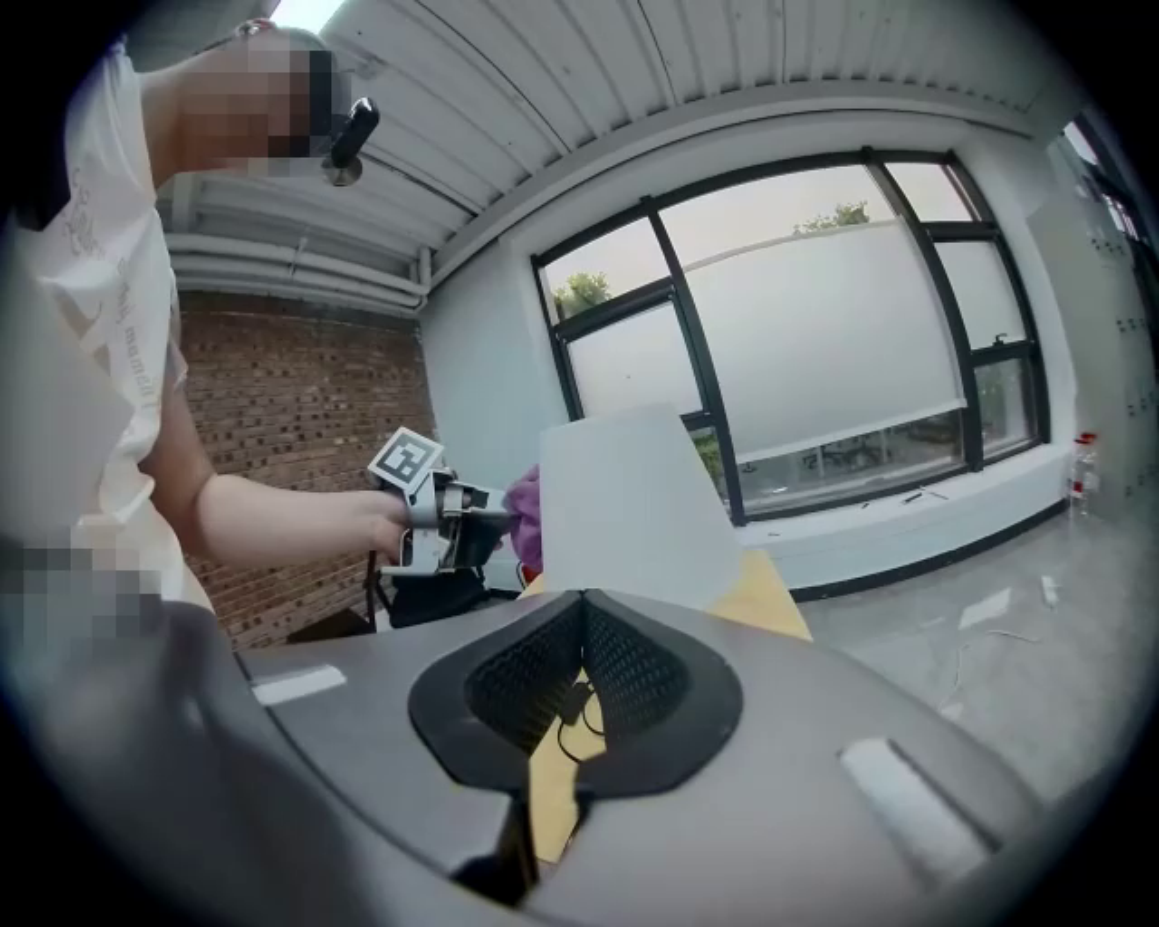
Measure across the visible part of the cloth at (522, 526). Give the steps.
Physical size ≈ 9.6 cm
Edge pixels: (521, 479), (524, 562)
Size in the image = sqrt((524 - 521)^2 + (562 - 479)^2) = 83 px
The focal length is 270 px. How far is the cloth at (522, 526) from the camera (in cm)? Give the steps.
Depth = focal length * physical size / size in the image = 270 * 9.6 / 83 = 31.2 cm
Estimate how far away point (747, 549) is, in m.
1.236
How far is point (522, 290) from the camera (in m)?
1.669
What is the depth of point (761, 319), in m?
1.331
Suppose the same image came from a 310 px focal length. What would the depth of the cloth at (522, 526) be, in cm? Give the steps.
Depth = focal length * physical size / size in the image = 310 * 9.6 / 83 = 35.9 cm
